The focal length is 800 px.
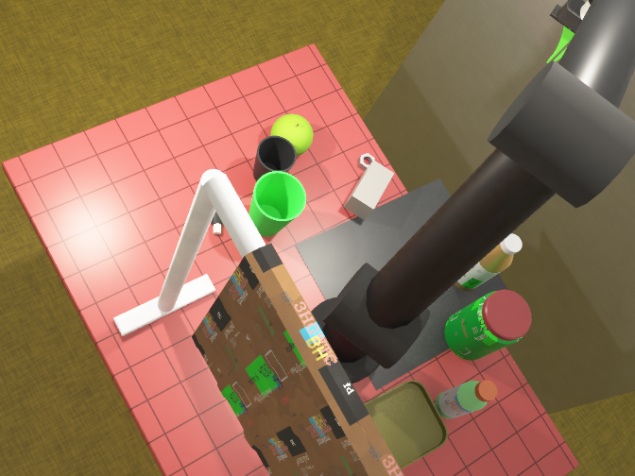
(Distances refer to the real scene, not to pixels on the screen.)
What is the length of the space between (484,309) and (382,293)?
0.792 feet

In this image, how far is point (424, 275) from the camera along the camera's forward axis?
984 mm

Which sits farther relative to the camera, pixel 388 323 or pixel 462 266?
pixel 388 323

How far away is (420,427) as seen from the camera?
4.171 feet

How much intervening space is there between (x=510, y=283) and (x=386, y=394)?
72.7cm

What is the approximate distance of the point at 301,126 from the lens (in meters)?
1.330

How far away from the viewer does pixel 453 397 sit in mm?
1235

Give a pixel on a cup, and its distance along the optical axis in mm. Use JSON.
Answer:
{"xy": [274, 156], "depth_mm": 1340}

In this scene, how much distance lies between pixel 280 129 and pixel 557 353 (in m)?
0.928

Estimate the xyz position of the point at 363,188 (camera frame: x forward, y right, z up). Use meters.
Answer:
(1.340, 0.076, 0.083)

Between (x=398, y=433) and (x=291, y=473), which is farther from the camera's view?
(x=398, y=433)

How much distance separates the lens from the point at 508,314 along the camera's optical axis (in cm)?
122.2

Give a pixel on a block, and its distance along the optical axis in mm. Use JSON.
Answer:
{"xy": [368, 190], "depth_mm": 1341}

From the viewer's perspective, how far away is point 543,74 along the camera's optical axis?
80.5cm

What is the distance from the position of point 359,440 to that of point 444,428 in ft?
1.857

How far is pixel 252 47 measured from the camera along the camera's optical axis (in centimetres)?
232.7

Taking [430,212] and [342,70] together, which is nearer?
[430,212]

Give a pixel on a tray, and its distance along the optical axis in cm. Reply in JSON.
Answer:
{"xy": [408, 422], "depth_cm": 126.9}

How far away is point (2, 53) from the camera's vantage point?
82.72 inches

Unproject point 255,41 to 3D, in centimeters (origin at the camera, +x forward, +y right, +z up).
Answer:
(233.7, -18.1, 57.6)
